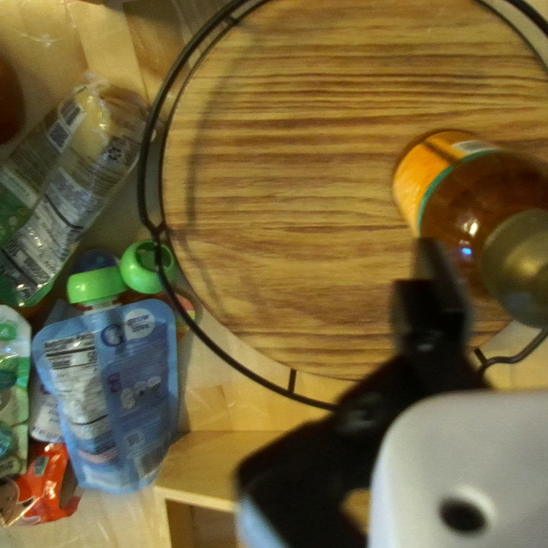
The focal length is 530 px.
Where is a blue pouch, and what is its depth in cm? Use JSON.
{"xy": [103, 352], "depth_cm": 31.5}
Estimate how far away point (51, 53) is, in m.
0.295
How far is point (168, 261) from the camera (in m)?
0.314
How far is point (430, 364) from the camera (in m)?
0.115
